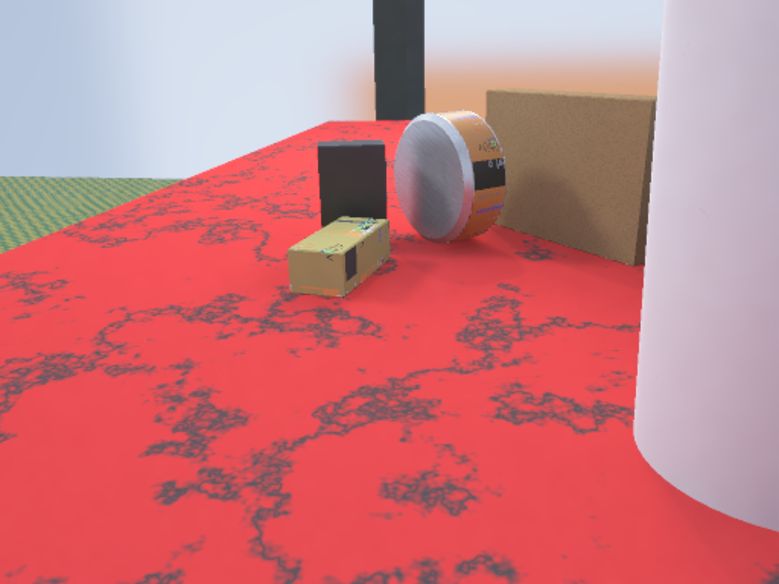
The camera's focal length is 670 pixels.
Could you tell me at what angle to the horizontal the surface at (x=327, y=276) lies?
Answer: 90 deg.
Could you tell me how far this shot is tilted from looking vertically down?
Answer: 70 deg.
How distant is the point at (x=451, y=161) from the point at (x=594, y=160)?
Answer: 3.4 inches.
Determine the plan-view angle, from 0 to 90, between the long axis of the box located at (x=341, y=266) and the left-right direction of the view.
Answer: 71 deg.
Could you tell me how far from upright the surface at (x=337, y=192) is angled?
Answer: 0 deg.
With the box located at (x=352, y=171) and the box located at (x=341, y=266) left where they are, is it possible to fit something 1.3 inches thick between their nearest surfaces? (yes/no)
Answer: No.
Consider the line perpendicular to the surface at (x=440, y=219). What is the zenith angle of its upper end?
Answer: 90 deg.
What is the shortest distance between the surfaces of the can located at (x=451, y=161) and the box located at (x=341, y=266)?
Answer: 1.5 inches.
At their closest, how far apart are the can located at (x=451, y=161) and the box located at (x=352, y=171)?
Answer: 0.5 inches.
